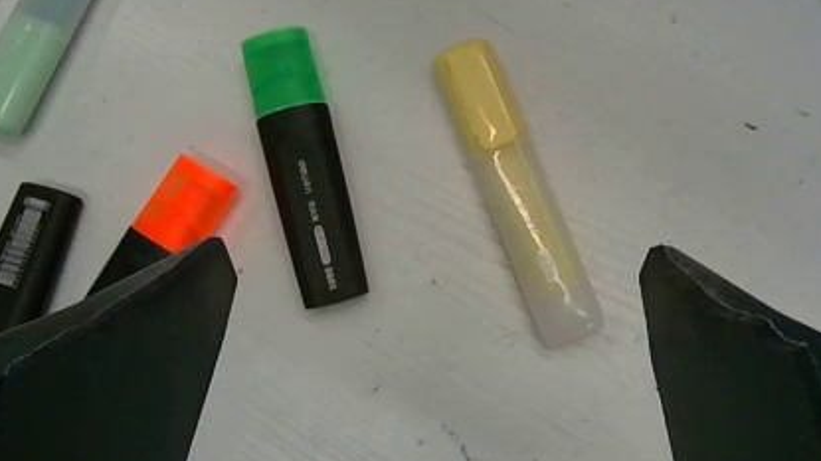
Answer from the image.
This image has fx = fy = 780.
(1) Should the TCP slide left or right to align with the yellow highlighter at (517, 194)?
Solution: right
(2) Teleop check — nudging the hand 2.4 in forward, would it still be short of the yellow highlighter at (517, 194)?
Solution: Yes.
